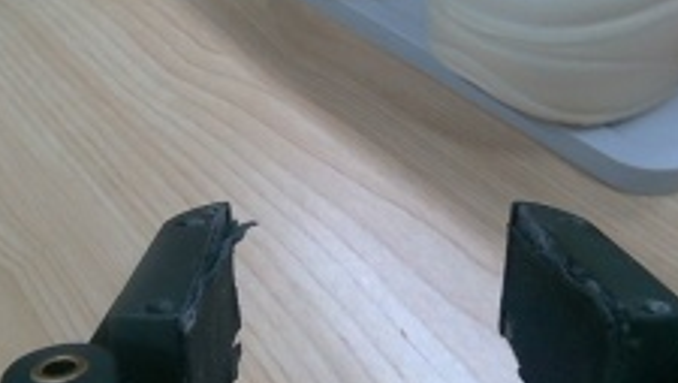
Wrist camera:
depth at the spot at pixel (x=197, y=324): 7.5 cm.
range to the spot at pixel (x=676, y=137): 20.1 cm.
depth of the spot at pixel (x=215, y=197): 23.7 cm.
estimated depth of the spot at pixel (x=209, y=43): 29.0 cm.
front-most of the spot at pixel (x=601, y=372), the spot at pixel (x=70, y=152): The spot at pixel (x=601, y=372).
spatial distance the spot at pixel (x=209, y=43) to the spot at pixel (x=215, y=197): 8.6 cm.
the spot at pixel (x=103, y=381) to the spot at pixel (x=676, y=137) dist: 18.8 cm.
depth reading for the spot at pixel (x=103, y=381): 6.6 cm.
